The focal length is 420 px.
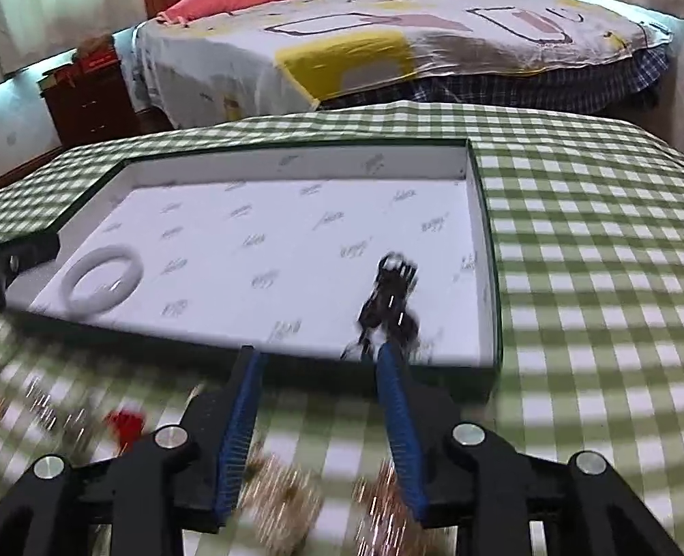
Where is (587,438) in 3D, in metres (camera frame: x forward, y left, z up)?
(0.156, -0.112, -0.073)

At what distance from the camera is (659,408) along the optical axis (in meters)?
0.156

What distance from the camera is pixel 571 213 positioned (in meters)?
0.279

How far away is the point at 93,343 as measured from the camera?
0.214 metres

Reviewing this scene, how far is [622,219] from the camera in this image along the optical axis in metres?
0.268

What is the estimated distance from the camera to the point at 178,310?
24.6 centimetres

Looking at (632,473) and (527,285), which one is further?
(527,285)

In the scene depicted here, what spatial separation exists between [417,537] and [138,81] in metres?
2.577

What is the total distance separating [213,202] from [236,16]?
136.0 centimetres

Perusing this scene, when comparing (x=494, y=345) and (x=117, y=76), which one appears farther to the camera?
(x=117, y=76)

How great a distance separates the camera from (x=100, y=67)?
1.650 m

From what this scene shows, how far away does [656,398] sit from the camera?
16.0 cm

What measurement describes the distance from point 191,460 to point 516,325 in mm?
184

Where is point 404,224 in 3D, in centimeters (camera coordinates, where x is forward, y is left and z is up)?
(28.6, -4.4, 3.7)

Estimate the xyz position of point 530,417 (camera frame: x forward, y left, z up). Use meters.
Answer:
(0.170, -0.087, -0.064)

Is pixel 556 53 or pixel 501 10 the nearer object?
pixel 556 53

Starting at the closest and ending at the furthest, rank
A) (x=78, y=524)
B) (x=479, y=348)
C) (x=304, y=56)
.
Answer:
(x=78, y=524) → (x=479, y=348) → (x=304, y=56)

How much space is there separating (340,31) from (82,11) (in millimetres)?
2048

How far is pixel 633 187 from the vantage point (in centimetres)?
29.9

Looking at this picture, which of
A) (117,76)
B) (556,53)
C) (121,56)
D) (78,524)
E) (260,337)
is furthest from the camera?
(121,56)

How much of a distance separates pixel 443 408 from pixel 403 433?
12 millimetres

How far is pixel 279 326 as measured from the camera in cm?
22.9

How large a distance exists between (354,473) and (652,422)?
145 mm
